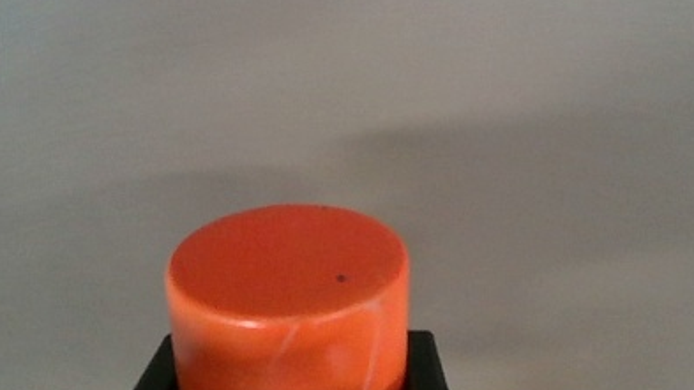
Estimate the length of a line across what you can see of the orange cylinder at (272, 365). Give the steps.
Real size ≈ 4.1 cm
Opposite edges: (177, 365), (405, 365)
Size in the image = 405 − 177 = 228 px
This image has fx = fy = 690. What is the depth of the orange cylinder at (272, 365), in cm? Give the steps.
Distance = focal length × real size ÷ size in the image = 690 × 4.1 ÷ 228 = 12.4 cm
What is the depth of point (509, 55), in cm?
18.3
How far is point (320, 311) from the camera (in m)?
0.111
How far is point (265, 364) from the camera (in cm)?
11.1
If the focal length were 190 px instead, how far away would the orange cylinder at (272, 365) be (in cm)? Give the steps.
Distance = focal length × real size ÷ size in the image = 190 × 4.1 ÷ 228 = 3.4 cm
